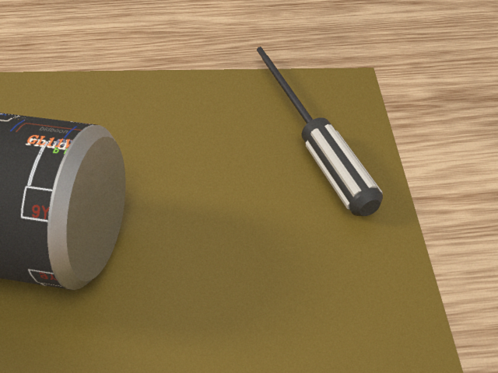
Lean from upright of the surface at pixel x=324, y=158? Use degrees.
22°.

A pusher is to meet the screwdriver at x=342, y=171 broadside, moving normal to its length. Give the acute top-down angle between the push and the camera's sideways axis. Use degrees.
21°.

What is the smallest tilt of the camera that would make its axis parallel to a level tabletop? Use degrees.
46°.

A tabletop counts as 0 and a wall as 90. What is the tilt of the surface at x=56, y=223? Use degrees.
63°.

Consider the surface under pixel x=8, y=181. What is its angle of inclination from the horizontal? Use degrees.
31°.

